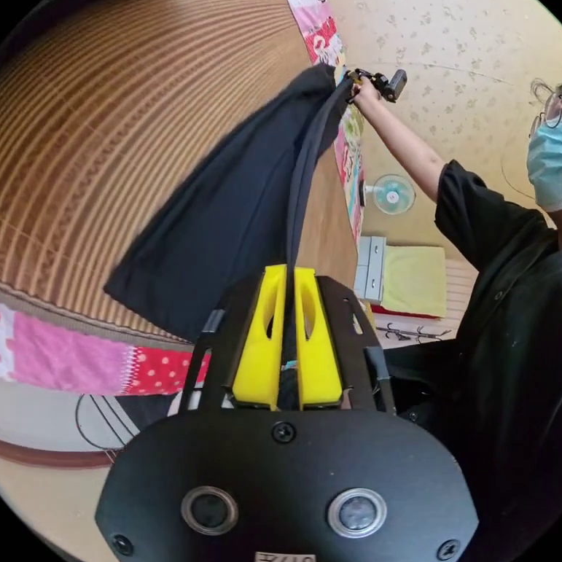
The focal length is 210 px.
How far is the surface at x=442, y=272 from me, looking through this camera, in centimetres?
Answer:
Roughly 254.0 centimetres from the viewpoint.
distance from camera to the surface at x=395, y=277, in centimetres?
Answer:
I'd say 277.3 centimetres.
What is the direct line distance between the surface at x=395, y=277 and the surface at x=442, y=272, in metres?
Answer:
Best guess: 0.786 metres.
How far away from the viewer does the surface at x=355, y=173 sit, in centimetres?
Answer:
About 149.2 centimetres from the camera.
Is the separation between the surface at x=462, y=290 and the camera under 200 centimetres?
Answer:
No.
